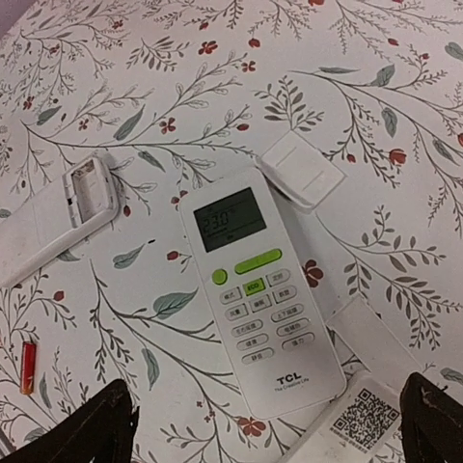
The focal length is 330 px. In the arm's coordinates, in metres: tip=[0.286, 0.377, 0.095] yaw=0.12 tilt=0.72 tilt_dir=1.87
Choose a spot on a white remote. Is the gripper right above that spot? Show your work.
White remote: at (286, 368)
Where the gripper would land: (287, 365)
Error right in the picture: about 0.000 m
Error up in the picture: about -0.002 m
Picture right, in the arm's axes = (cos(yaw), sin(yaw)) = (cos(0.12), sin(0.12)) = (0.993, 0.120)
Picture up, in the arm's axes = (-sin(yaw), cos(yaw)) = (-0.120, 0.993)
Move = error right * picture right + error up * picture up = 0.000 * (0.993, 0.120) + (-0.002) * (-0.120, 0.993) = (0.000, -0.002) m
New position = tip + move = (0.286, 0.377) + (0.000, -0.002) = (0.286, 0.375) m
Length of the move = sqrt(0.000^2 + (-0.002)^2) = 0.002 m
Lined up (within 0.02 m)? 0.002 < 0.02, so yes
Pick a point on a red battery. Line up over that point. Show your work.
Red battery: at (27, 370)
Where the gripper would land: (287, 365)
Error right in the picture: about -0.198 m
Error up in the picture: about -0.025 m
Picture right, in the arm's axes = (cos(yaw), sin(yaw)) = (cos(0.12), sin(0.12)) = (0.993, 0.120)
Picture up, in the arm's axes = (-sin(yaw), cos(yaw)) = (-0.120, 0.993)
Move = error right * picture right + error up * picture up = -0.198 * (0.993, 0.120) + (-0.025) * (-0.120, 0.993) = (-0.194, -0.049) m
New position = tip + move = (0.286, 0.377) + (-0.194, -0.049) = (0.092, 0.328) m
Length of the move = sqrt((-0.194)^2 + (-0.049)^2) = 0.200 m
Lined up already (within 0.02 m)? 0.200 >= 0.02, so no
